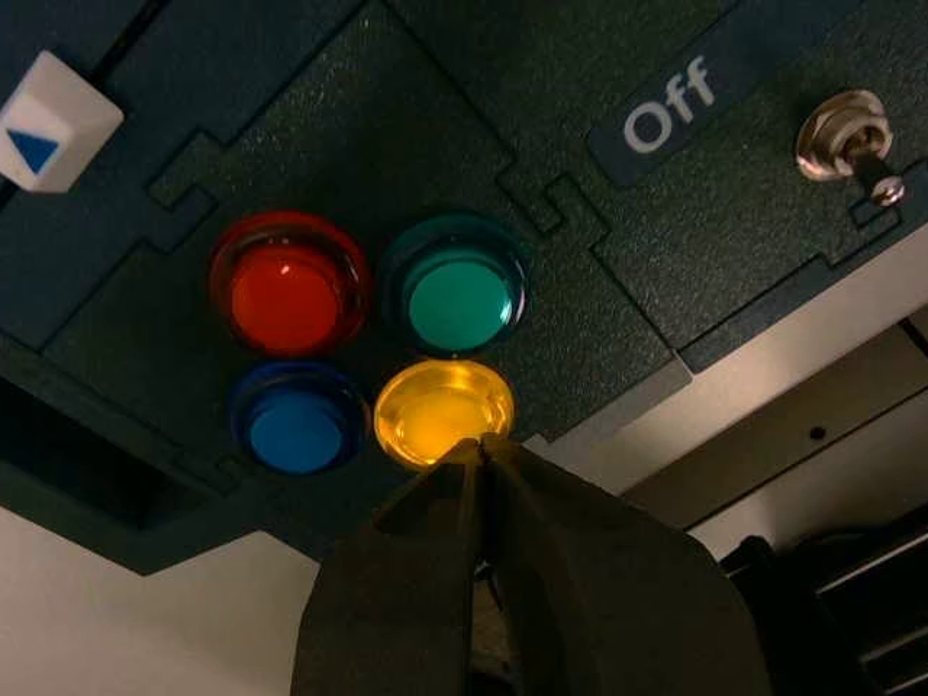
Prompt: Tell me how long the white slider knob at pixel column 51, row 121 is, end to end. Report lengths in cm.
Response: Around 2.0 centimeters.

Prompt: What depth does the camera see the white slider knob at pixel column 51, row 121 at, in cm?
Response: Around 9.4 centimeters.

